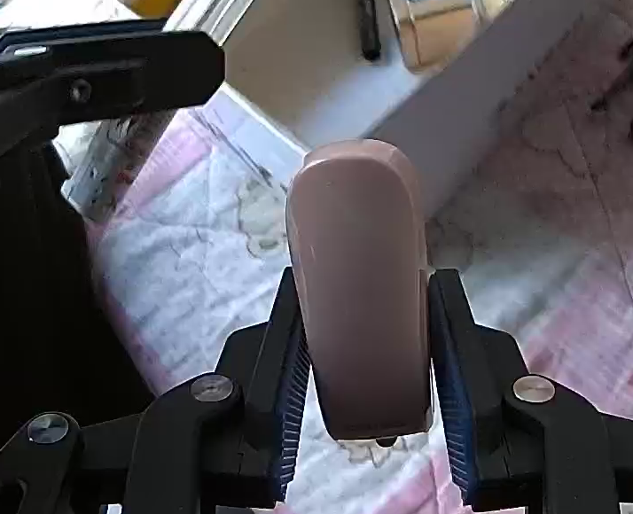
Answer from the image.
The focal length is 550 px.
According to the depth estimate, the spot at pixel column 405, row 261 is 0.093 m from the camera.
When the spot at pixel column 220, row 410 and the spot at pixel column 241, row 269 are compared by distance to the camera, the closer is the spot at pixel column 220, row 410.
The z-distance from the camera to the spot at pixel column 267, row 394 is 0.084 m.
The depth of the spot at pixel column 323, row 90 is 0.368 m.
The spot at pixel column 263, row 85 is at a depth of 0.385 m.
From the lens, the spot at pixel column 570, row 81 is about 0.335 m away.
